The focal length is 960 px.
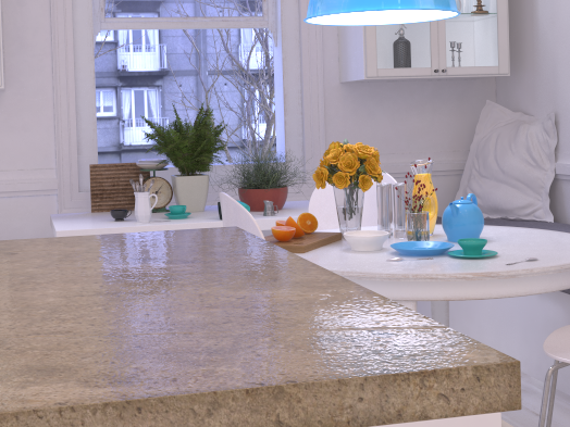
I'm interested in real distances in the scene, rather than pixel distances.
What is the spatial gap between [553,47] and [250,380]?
4.44 meters

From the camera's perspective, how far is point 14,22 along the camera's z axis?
4807 mm

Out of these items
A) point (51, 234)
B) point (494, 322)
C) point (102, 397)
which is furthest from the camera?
point (51, 234)

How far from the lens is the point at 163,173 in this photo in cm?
512

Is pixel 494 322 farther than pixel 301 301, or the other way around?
pixel 494 322

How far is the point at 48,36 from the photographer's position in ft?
15.9

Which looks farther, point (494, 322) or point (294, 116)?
point (294, 116)

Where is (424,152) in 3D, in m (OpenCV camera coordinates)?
(0.79, -0.35, 5.48)

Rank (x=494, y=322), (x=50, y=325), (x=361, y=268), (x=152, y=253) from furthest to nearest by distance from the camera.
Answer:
(x=494, y=322), (x=361, y=268), (x=152, y=253), (x=50, y=325)

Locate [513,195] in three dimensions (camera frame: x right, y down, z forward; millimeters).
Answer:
(1185, -99, 5065)

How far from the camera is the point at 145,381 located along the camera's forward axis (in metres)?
0.86

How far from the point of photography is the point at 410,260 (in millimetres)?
2889

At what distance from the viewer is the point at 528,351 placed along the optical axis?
3937 millimetres

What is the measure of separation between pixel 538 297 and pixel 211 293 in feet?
9.10

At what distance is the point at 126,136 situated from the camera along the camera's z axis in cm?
832

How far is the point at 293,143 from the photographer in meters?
5.30

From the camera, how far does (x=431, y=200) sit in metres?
3.40

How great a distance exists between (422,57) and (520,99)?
68cm

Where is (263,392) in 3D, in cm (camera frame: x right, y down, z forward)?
(-2, 15, 84)

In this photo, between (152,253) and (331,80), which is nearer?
(152,253)

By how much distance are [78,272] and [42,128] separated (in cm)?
358

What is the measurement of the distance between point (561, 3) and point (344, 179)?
218cm

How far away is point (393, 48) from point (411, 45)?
0.10 metres
